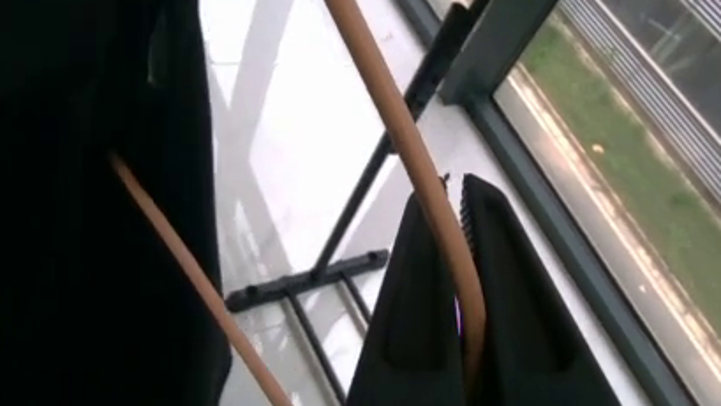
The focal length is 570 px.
<question>Which is more close to camera, the surface at <297, 205> or the surface at <240, 297>? Reply in plain English.</question>
<answer>Comparing how far the surface at <297, 205> and the surface at <240, 297> are from the camera, the nearer is the surface at <240, 297>.</answer>
<question>Of the surface at <284, 177> and the surface at <325, 293>, which one is farther from the camera? Reply in plain English.</question>
<answer>Of the two, the surface at <325, 293> and the surface at <284, 177>, the farther is the surface at <284, 177>.</answer>
<question>Distance of the surface at <277, 221> from camera < 3 m?</question>
<answer>Yes.</answer>
